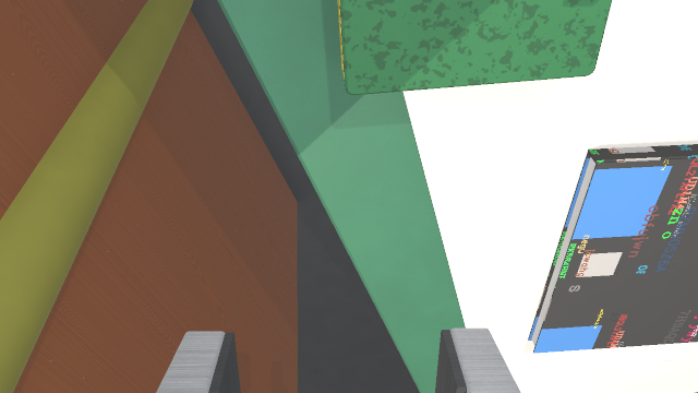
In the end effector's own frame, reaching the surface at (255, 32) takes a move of 3.3 centimeters to the left, 5.0 centimeters up and 14.5 centimeters forward.
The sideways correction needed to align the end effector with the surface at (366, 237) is 1.6 centimeters to the right.
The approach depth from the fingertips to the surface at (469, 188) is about 16.8 centimeters.
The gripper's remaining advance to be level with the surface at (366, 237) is 17.3 centimeters.
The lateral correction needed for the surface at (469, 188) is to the right.
